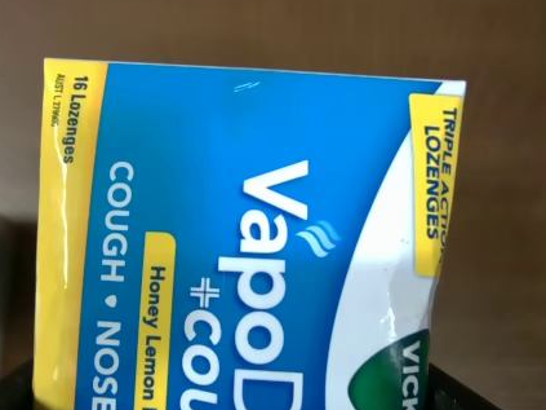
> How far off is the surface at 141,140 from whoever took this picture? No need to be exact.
7 cm.
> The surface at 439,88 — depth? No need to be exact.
7 cm.
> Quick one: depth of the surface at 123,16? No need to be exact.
18 cm.
